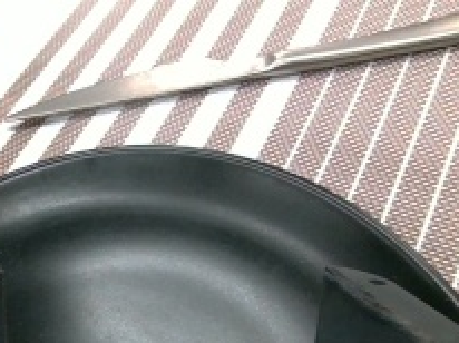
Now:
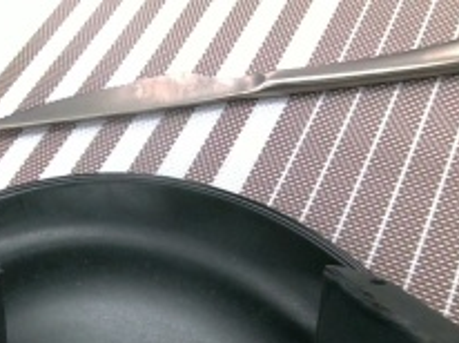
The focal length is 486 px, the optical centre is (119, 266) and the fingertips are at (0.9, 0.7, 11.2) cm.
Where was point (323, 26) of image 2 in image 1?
[332, 8]
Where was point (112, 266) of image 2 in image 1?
[133, 232]
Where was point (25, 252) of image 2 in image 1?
[49, 223]
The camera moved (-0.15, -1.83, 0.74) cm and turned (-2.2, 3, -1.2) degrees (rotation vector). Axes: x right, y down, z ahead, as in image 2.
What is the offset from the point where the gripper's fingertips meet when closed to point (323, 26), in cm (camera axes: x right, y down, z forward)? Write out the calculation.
Match in image 1: (332, 8)
Lens distortion: small
Corrected for the turn = (332, 8) rotated by (2.2, -3, 1.2) degrees = (312, -6)
Parallax in y = -6 − 26 = -32 px
Pixels from centre = -6 − 266 = -272 px
Depth = (focal length × move down − pixels from centre × move ahead) / parallax = (486 × (-1.83) − (-272) × 0.74) / (-32) = (-889.38 − (-201.28)) / (-32) = -688.1 / (-32) = 21.5 cm
Right of the camera = (x − centre x) × depth / focal length = (323 − 119) × 21.5 / 486 = 9.0 cm
Down from the camera = (y − centre y) × depth / focal length = (26 − 266) × 21.5 / 486 = -10.6 cm
From the fingertips = (right, down, depth) − fingertips = (9.0, -10.6, 21.5) − (0.9, 0.7, 11.2) = (8.1, -11.3, 10.3) cm
Is that point where the fingertips would close? no
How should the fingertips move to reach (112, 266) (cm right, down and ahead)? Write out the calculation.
Match in image 1: (133, 232)
Lens distortion: small
Corrected for the turn = (133, 232) rotated by (2.2, -3, 1.2) degrees = (108, 213)
Parallax in y = 213 − 266 = -53 px
Pixels from centre = 213 − 266 = -53 px
Depth = (focal length × move down − pixels from centre × move ahead) / parallax = (486 × (-1.83) − (-53) × 0.74) / (-53) = (-889.38 − (-39.22)) / (-53) = -850.16 / (-53) = 16.0 cm
Right of the camera = (x − centre x) × depth / focal length = (112 − 119) × 16.0 / 486 = -0.2 cm
Down from the camera = (y − centre y) × depth / focal length = (266 − 266) × 16.0 / 486 = 0.0 cm
From the fingertips = (right, down, depth) − fingertips = (-0.2, 0.0, 16.0) − (0.9, 0.7, 11.2) = (-1.1, -0.7, 4.8) cm
Is that point where the fingertips would close? no
